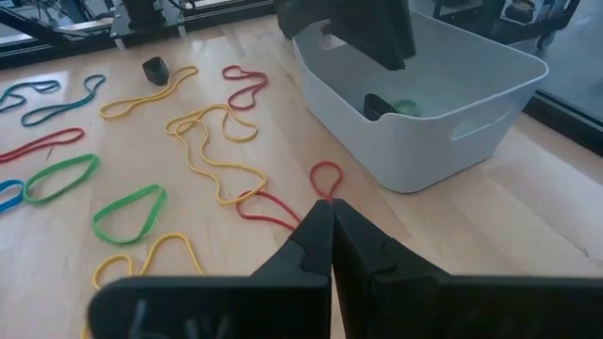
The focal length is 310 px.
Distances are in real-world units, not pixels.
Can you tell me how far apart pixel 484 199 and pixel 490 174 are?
3.2 centimetres

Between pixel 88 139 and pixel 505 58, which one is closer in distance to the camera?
pixel 505 58

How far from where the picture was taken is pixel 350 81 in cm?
38.0

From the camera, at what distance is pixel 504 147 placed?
0.285 meters

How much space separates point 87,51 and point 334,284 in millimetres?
593

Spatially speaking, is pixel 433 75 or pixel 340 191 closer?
pixel 340 191

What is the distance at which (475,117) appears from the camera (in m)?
0.209

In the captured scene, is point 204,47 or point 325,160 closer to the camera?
point 325,160

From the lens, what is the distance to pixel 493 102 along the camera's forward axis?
205 mm

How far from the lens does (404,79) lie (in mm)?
367

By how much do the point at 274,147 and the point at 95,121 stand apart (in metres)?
0.235

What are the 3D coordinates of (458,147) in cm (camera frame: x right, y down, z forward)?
(11.8, -1.7, 22.8)

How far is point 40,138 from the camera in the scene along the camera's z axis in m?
0.348

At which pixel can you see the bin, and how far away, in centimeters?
(425, 94), 34.6 centimeters

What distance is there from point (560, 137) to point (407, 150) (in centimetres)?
19.1

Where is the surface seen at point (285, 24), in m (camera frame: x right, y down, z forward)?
(-0.012, -0.109, 0.228)

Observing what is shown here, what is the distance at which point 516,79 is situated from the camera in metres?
0.244

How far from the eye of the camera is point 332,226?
83 mm
